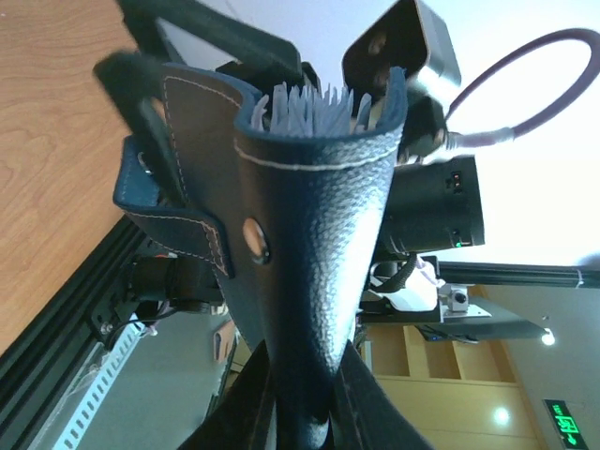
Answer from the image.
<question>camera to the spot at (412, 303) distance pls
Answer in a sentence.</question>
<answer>Measured from the camera, the spot at (412, 303) is 444 millimeters away.</answer>
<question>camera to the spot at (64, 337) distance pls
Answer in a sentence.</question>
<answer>Measured from the camera, the spot at (64, 337) is 404 millimeters away.</answer>
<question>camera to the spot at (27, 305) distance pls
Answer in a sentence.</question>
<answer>Measured from the camera, the spot at (27, 305) is 358 millimeters away.</answer>
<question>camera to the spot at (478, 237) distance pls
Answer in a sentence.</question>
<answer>Measured from the camera, the spot at (478, 237) is 210 millimeters away.</answer>
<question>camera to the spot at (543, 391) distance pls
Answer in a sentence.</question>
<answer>Measured from the camera, the spot at (543, 391) is 3370 millimeters away.</answer>
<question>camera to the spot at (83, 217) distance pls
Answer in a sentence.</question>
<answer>Measured from the camera, the spot at (83, 217) is 435 millimeters away.</answer>
